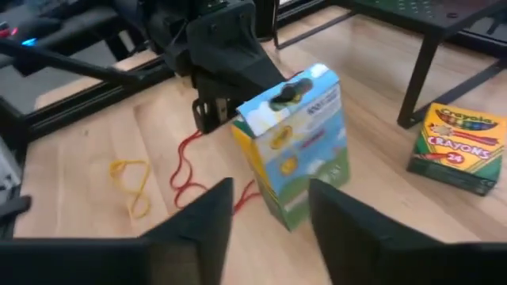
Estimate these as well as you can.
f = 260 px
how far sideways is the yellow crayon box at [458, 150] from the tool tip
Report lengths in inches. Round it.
Right 8 inches.

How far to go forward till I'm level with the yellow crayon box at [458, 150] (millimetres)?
151 millimetres.

